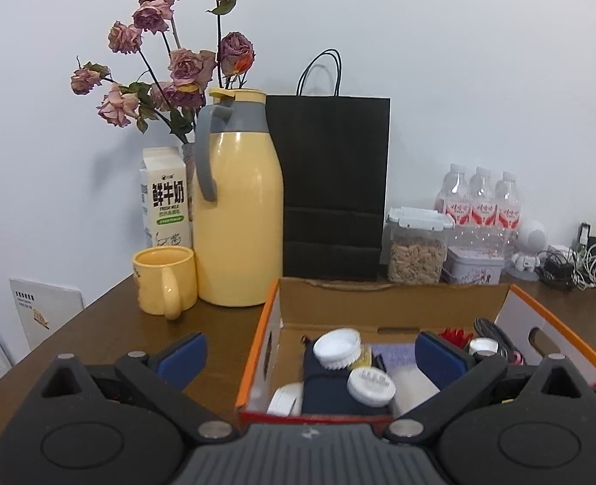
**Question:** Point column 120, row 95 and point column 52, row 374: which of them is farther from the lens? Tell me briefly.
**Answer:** That would be point column 120, row 95.

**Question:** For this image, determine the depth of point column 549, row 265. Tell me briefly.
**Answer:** The depth is 23.1 inches.

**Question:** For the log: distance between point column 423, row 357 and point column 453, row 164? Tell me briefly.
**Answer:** I get 22.6 inches.

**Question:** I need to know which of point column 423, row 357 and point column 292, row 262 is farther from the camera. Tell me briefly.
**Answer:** Point column 292, row 262 is deeper.

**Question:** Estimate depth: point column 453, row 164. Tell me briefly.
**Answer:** 23.4 inches or so.

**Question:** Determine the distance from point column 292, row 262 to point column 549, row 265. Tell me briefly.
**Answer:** About 23.2 inches.

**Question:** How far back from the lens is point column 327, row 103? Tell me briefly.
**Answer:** Maybe 20.7 inches.

